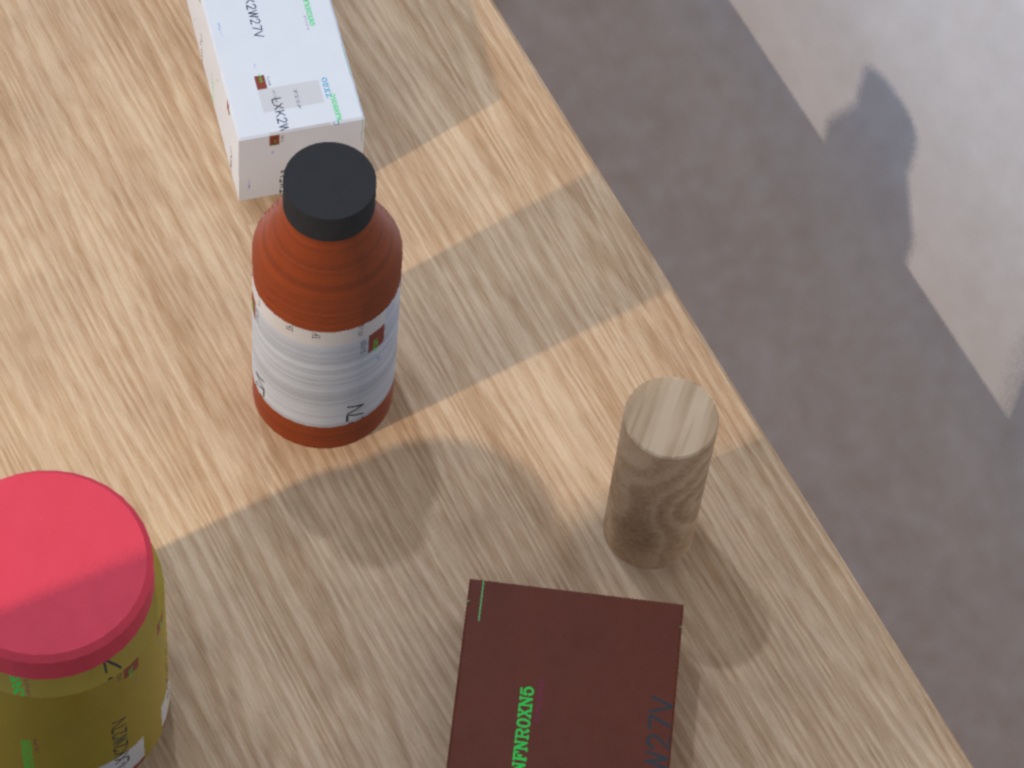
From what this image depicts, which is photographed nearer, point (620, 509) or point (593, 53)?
point (620, 509)

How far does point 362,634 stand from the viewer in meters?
1.18

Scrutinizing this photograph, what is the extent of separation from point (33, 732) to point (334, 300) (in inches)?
6.70

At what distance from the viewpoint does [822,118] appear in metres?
1.37

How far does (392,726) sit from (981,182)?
0.30 m

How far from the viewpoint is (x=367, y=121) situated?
4.205 feet

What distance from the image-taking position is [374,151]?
50.20 inches

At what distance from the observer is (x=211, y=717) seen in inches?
45.49

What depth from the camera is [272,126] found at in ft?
4.03

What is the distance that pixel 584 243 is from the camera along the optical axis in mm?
1260

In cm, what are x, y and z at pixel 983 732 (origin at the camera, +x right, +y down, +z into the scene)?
(19.9, 14.7, 146.2)

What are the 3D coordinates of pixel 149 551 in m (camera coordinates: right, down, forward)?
(-0.112, 0.052, 1.071)

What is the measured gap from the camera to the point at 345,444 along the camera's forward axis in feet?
3.97

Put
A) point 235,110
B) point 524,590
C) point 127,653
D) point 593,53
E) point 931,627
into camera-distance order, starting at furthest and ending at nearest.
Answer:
point 593,53
point 931,627
point 235,110
point 524,590
point 127,653

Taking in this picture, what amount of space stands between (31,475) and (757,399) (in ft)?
1.78

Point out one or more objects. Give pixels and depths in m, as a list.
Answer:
- cylinder (660,471): 1.134 m

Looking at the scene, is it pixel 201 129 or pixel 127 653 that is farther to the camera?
pixel 201 129

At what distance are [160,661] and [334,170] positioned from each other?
0.17 metres
